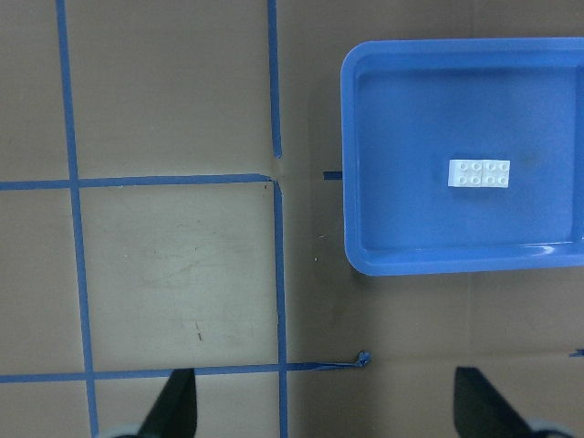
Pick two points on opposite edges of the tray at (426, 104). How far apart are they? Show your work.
Real size ≈ 26.2 cm
Edges: (461, 39), (466, 271)
Size in the image = sqrt((466 - 461)^2 + (271 - 39)^2) = 232 px
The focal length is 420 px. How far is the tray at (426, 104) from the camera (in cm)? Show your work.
Distance = focal length * real size / size in the image = 420 * 26.2 / 232 = 47.4 cm
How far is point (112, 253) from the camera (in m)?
0.510
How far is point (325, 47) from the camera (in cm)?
49.5
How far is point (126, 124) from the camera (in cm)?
49.5
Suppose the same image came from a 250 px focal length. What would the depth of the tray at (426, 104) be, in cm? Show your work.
Distance = focal length * real size / size in the image = 250 * 26.2 / 232 = 28.2 cm
